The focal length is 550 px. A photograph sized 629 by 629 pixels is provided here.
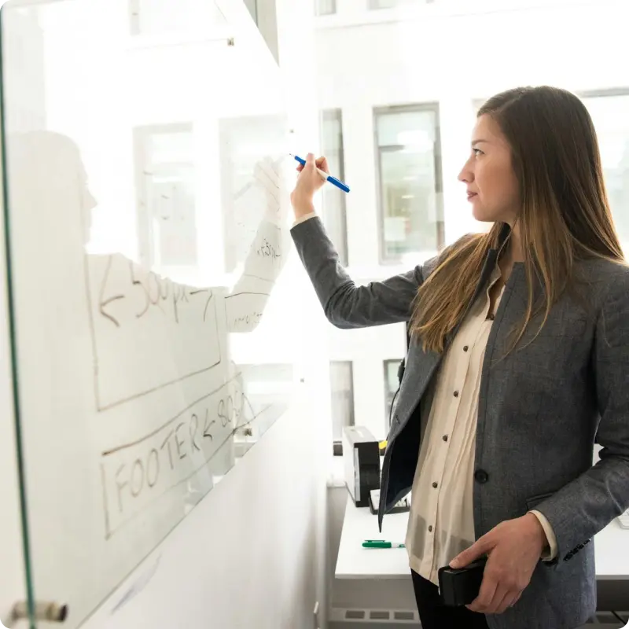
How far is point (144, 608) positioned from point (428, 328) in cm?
69

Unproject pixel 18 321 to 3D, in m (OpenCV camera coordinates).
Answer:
(-0.19, 0.00, 0.36)

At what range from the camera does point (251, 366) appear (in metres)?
0.95

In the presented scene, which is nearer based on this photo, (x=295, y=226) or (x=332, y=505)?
(x=295, y=226)

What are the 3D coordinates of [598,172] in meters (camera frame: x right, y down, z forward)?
(0.50, -0.25, 0.97)

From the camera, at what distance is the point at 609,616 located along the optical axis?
79.2 inches

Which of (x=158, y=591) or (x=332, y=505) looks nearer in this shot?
(x=158, y=591)

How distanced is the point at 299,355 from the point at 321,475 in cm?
70

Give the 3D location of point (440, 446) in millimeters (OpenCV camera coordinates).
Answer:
(238, 250, 1036)

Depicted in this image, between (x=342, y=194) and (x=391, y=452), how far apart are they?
1299 mm

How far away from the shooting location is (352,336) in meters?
2.19

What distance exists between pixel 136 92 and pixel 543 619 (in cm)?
100

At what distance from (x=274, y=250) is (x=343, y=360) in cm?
112

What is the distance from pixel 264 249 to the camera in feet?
3.50

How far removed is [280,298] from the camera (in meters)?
1.23

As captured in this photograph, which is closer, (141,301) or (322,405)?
(141,301)

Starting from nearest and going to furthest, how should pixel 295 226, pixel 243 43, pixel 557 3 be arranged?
pixel 243 43 < pixel 295 226 < pixel 557 3

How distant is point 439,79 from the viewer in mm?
2062

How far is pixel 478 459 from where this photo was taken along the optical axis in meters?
0.95

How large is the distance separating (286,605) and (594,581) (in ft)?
2.23

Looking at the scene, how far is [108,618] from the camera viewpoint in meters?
0.49

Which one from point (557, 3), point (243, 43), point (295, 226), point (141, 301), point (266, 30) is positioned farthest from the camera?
point (557, 3)

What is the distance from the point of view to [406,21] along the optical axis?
2045 millimetres
